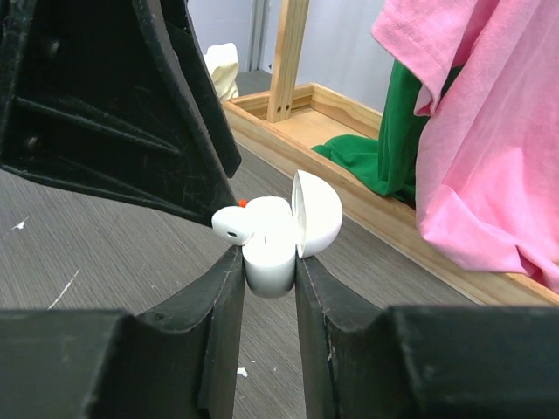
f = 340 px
1. From where the camera sits, does the point at 174,26 lie nearer than the point at 24,39?
no
2. How far is the point at 203,250 from me, looking through this camera in centimetres? Number only.
36.6
3. In this picture, how far from the camera is the point at 34,113 in centimetres? Number only.
9.8
4. How far does the point at 292,326 lie from the point of view of this shot in centimetres? Number only.
31.0
5. From this vantage point, how far off is the point at 195,274 in centimetres? Number only.
34.0
6. The point at 34,113 is how far from the point at 203,250 in centimetres? Number only.
27.7
